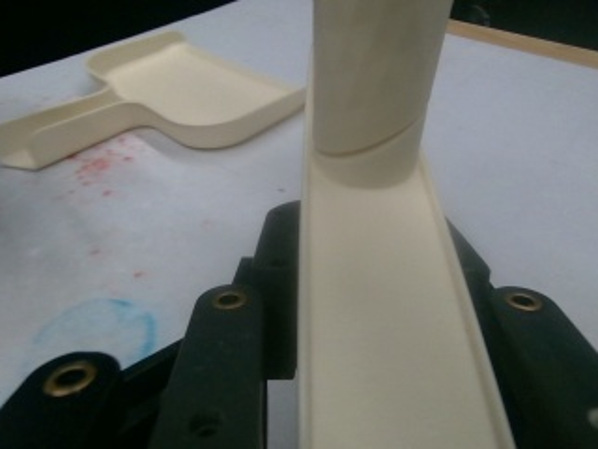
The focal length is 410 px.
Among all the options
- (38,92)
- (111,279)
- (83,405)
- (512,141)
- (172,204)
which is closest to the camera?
(83,405)

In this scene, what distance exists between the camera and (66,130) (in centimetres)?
24.8

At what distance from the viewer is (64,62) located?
363mm

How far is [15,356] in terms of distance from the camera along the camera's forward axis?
15.9 centimetres

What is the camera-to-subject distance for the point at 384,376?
0.215 ft

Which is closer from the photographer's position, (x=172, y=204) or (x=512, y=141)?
(x=172, y=204)

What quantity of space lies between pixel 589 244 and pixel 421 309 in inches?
6.20

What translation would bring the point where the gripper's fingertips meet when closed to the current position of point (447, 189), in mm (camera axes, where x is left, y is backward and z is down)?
(-67, -105, -27)

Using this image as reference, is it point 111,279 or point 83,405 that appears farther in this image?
point 111,279

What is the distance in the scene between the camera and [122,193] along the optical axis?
228 mm

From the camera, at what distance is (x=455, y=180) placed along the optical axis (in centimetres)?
22.2

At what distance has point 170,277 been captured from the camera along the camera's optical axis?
0.18m

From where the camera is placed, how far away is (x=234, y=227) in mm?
204

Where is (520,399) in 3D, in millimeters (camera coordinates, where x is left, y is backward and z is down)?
(-32, -57, 25)

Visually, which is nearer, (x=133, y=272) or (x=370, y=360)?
(x=370, y=360)

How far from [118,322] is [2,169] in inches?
5.98

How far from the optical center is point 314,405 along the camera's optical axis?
6.3 cm

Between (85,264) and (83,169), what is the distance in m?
0.08

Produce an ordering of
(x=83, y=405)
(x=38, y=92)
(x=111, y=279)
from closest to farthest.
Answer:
(x=83, y=405)
(x=111, y=279)
(x=38, y=92)

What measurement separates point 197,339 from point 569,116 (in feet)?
0.97

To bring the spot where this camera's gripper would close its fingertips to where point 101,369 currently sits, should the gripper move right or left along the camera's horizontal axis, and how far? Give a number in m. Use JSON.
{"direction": "left", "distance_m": 0.045}

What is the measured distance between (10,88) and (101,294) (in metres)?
0.25

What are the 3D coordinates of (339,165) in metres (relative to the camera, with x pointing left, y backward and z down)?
(-0.010, -0.100, -0.015)

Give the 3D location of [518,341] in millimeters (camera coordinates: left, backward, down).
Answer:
(-35, -62, 18)

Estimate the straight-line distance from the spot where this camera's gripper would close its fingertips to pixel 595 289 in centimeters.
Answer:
12.5

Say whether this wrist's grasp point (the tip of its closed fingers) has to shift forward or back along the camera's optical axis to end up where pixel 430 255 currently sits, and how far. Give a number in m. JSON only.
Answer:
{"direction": "back", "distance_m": 0.029}
